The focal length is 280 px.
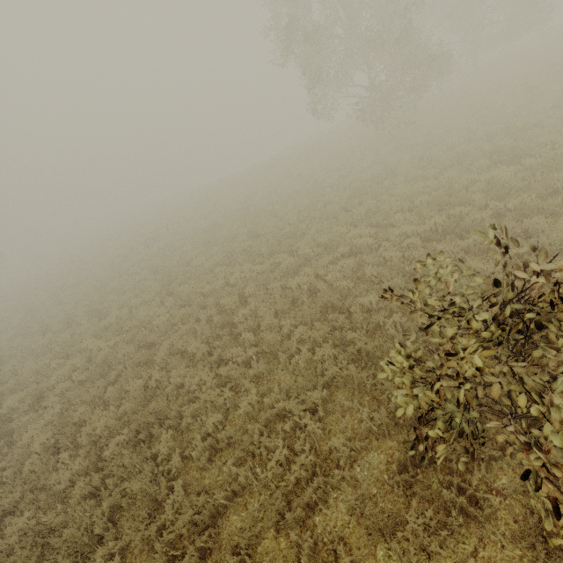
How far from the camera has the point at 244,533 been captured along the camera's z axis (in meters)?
3.88

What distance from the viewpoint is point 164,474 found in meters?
5.26

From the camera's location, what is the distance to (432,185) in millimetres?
10875

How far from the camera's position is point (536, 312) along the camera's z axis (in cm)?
263

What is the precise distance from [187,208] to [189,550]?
29188 mm

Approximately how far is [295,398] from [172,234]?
21061 millimetres

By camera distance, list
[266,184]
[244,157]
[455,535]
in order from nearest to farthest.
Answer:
1. [455,535]
2. [266,184]
3. [244,157]

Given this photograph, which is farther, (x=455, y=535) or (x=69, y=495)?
(x=69, y=495)

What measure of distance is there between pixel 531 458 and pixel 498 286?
1.33 m

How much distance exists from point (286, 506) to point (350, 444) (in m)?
1.28

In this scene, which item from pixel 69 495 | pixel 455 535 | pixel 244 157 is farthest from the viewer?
pixel 244 157

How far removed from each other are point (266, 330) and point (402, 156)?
13311 mm

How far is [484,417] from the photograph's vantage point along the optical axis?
4.17m

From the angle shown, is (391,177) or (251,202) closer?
(391,177)

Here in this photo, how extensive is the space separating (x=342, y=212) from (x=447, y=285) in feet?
31.1

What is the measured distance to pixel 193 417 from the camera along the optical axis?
6.46m

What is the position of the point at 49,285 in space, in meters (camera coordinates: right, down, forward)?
(-20.97, 0.36, 25.47)

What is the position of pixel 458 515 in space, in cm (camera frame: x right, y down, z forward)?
(211, 278, 335)

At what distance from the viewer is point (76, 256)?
33094mm

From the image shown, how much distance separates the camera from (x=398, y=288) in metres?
6.86

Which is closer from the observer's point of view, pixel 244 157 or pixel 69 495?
pixel 69 495

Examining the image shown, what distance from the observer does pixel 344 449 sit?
14.4 feet

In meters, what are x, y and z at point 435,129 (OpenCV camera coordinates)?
(9.32, -9.21, 17.09)
